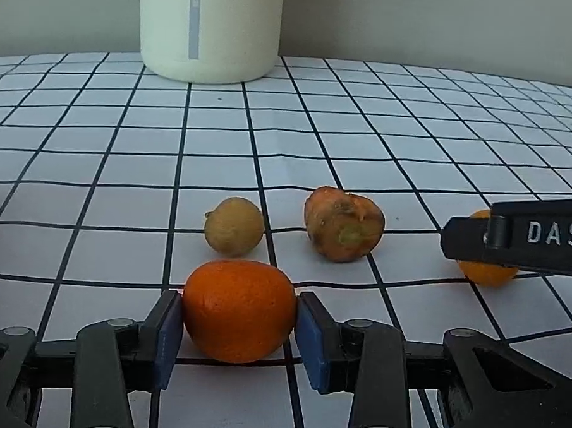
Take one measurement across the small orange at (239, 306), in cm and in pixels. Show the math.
Physical size ≈ 3.2 cm
Endpoints: (239, 260), (239, 363)
Apparent size = 363 − 260 = 103 px
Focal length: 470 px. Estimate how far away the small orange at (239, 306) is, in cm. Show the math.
Distance from the camera = focal length × physical size ÷ apparent size = 470 × 3.2 ÷ 103 = 14.6 cm
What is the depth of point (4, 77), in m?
0.418
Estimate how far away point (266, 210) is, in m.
0.250
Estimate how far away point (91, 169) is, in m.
0.277
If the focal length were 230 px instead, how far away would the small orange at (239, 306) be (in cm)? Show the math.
Distance from the camera = focal length × physical size ÷ apparent size = 230 × 3.2 ÷ 103 = 7.1 cm
